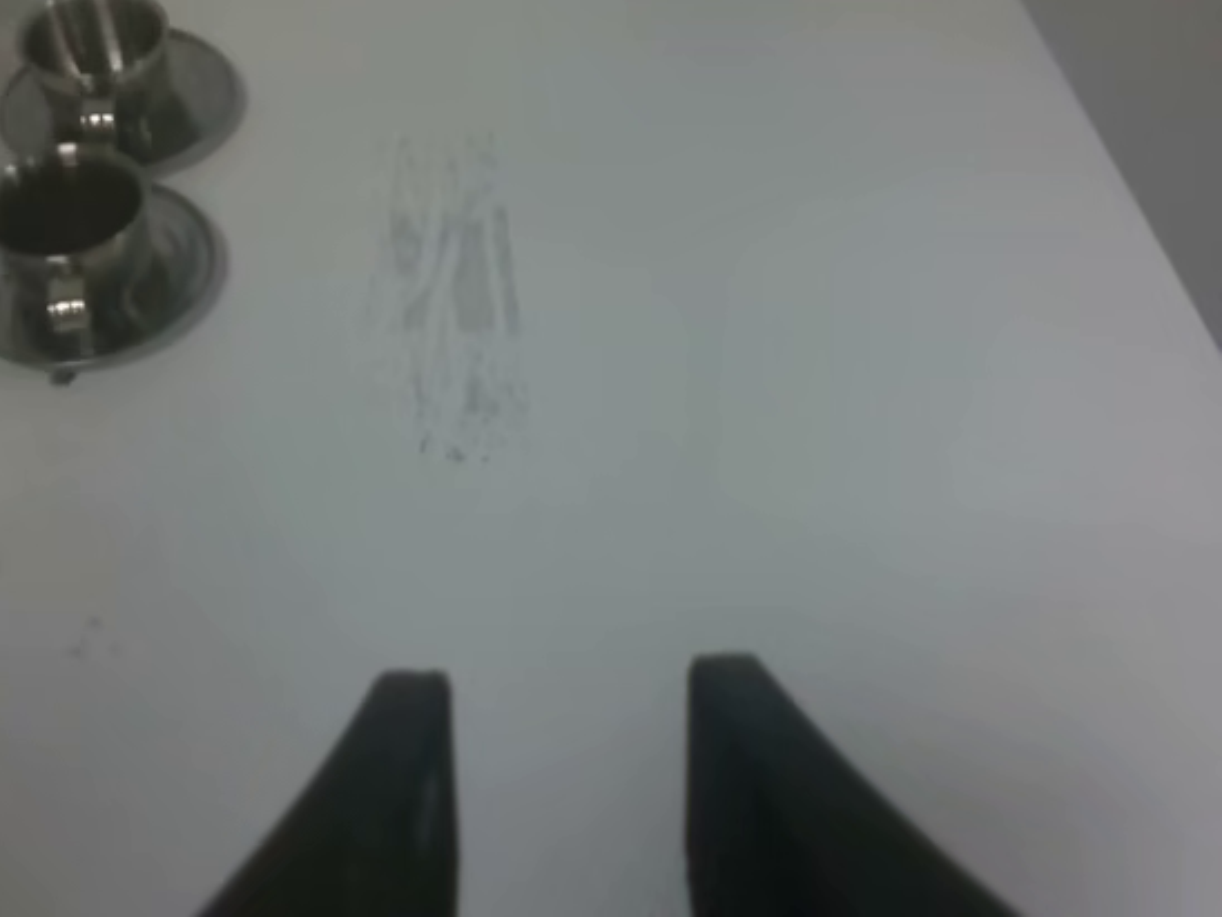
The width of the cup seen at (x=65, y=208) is 0.051 m.
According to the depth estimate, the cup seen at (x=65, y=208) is 0.470 m from the camera.
